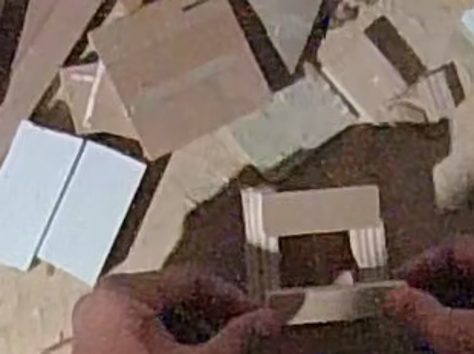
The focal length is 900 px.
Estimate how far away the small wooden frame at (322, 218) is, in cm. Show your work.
Edges: (247, 283), (403, 283)
Real size ~ 8.9 cm
Size in the image = 403 - 247 = 156 px
Depth = focal length * real size / size in the image = 900 * 8.9 / 156 = 51.3 cm
